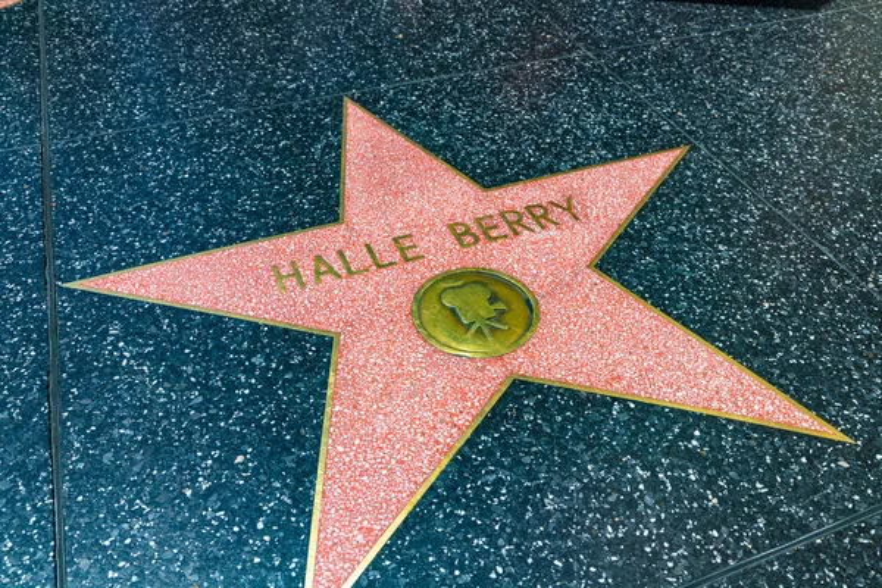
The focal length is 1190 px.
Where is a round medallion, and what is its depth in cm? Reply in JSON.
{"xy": [475, 312], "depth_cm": 134.2}
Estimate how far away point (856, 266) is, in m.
1.46
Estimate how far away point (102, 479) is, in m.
1.19
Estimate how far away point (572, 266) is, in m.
1.41
